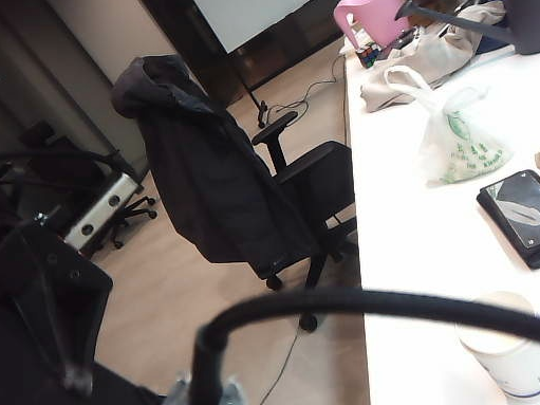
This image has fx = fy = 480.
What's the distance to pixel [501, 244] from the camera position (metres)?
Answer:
0.671 m
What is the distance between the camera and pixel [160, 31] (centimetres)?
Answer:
517.2 cm
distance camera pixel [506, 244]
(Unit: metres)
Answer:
0.665 m
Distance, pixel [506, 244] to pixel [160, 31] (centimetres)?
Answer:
512.4 cm
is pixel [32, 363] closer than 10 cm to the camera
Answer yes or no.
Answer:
no
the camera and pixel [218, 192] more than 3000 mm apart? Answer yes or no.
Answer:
no
